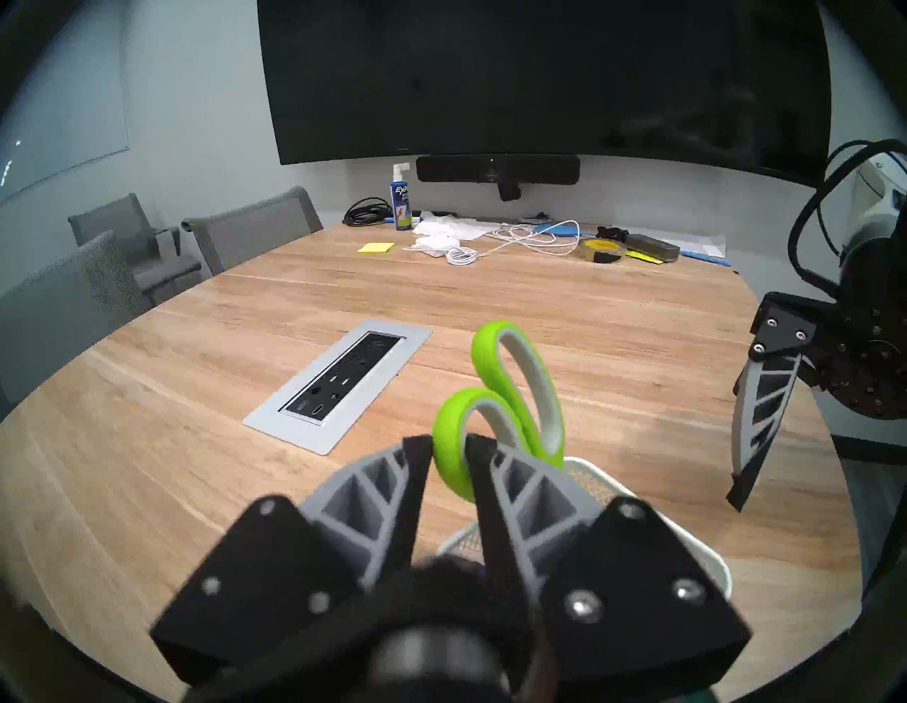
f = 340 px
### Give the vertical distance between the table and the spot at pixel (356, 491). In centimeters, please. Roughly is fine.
17

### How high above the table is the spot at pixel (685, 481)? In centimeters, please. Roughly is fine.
0

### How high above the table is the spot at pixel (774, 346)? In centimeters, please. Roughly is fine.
17

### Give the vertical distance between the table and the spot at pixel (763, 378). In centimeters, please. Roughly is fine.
16

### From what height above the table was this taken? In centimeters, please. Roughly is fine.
25

